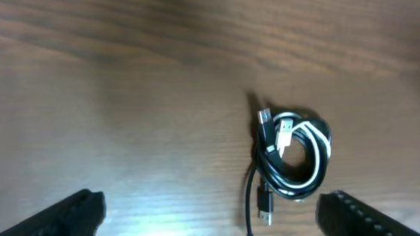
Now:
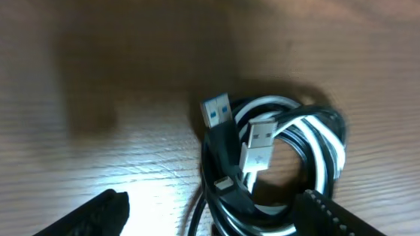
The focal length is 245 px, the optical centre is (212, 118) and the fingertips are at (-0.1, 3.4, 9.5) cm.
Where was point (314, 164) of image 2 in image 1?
[313, 150]
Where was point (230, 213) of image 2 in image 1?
[272, 167]
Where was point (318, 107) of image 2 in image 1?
[312, 118]
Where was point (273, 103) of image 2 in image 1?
[290, 115]
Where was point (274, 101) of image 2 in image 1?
[290, 114]
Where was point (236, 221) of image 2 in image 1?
[275, 172]
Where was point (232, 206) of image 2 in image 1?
[273, 163]
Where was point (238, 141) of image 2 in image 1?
[273, 132]
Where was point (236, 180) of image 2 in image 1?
[275, 148]
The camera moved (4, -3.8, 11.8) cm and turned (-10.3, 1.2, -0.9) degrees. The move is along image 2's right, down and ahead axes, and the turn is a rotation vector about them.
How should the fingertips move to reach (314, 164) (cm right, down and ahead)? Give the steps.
In image 1: (313, 150)
Lens distortion: small
Without the rotation = (313, 150) rotated by (10.3, -1.2, 0.9) degrees = (306, 107)
Disparity in y = 107 - 164 = -57 px
Pixels from centre = 107 - 118 = -11 px
Depth = (focal length × move down - pixels from centre × move ahead) / disparity = (245 × (-3.8) - (-11) × 11.8) / (-57) = (-931 - (-129.8)) / (-57) = -801.2 / (-57) = 14.1 cm
Right of the camera = (x - centre x) × depth / focal length = (314 - 212) × 14.1 / 245 = 5.9 cm
Down from the camera = (y - centre y) × depth / focal length = (164 - 118) × 14.1 / 245 = 2.6 cm
From the fingertips = (right, down, depth) - fingertips = (5.9, 2.6, 14.1) - (-0.1, 3.4, 9.5) = (6.0, -0.8, 4.6) cm
Is that point where the fingertips would close? no
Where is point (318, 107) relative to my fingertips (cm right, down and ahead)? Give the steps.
In image 1: (312, 118)
Lens distortion: small
Without the rotation = (312, 118) rotated by (10.3, -1.2, 0.9) degrees = (308, 75)
Disparity in y = 75 - 107 = -32 px
Pixels from centre = 75 - 118 = -43 px
Depth = (focal length × move down - pixels from centre × move ahead) / disparity = (245 × (-3.8) - (-43) × 11.8) / (-32) = (-931 - (-507.4)) / (-32) = -423.6 / (-32) = 13.2 cm
Right of the camera = (x - centre x) × depth / focal length = (318 - 212) × 13.2 / 245 = 5.7 cm
Down from the camera = (y - centre y) × depth / focal length = (107 - 118) × 13.2 / 245 = -0.6 cm
From the fingertips = (right, down, depth) - fingertips = (5.7, -0.6, 13.2) - (-0.1, 3.4, 9.5) = (5.8, -4.0, 3.7) cm
Is that point where the fingertips would close? no
